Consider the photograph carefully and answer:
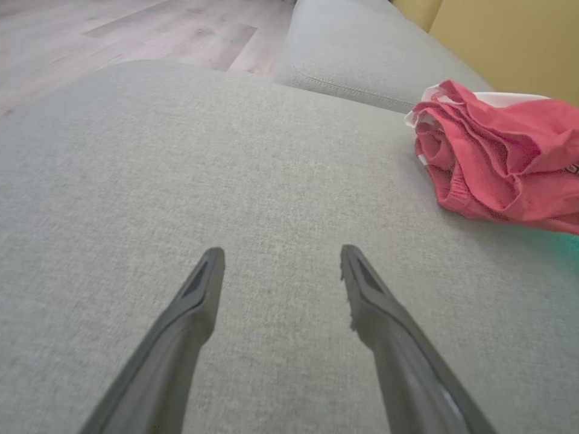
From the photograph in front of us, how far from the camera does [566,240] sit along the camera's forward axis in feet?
0.803

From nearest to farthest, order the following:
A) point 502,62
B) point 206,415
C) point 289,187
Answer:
point 206,415 → point 289,187 → point 502,62

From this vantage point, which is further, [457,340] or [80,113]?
[80,113]

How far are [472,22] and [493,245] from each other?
3.841 feet

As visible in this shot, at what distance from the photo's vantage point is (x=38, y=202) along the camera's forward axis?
0.578ft

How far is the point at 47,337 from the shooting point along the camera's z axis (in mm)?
128

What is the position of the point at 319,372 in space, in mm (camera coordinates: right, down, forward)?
(15, 76, 141)

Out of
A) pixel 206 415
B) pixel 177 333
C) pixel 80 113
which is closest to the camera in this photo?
pixel 177 333

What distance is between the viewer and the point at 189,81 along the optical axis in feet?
1.135

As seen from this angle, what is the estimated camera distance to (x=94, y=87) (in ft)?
0.994

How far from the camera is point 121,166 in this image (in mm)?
210

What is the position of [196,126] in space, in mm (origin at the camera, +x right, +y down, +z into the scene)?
(-83, -81, 264)

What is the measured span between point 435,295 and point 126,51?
1.614m

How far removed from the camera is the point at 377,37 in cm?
76.1

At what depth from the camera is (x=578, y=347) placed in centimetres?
17.6

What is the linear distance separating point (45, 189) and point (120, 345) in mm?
123

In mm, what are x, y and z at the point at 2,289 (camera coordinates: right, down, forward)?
(-145, 36, 137)

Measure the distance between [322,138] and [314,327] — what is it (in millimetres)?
189

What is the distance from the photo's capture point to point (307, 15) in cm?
96.3

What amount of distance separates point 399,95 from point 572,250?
1.400 feet

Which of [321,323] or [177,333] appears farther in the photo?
[321,323]

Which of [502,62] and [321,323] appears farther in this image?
[502,62]

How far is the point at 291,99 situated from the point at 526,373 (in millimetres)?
329
